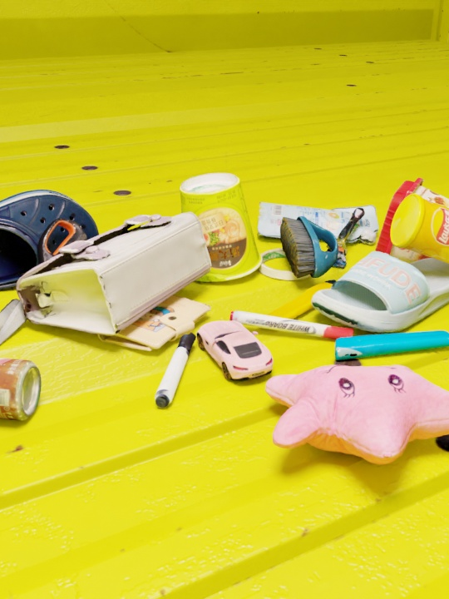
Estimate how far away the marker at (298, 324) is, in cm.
89.3
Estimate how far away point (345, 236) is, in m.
1.119
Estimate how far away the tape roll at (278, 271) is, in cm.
107.4
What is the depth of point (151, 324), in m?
0.883
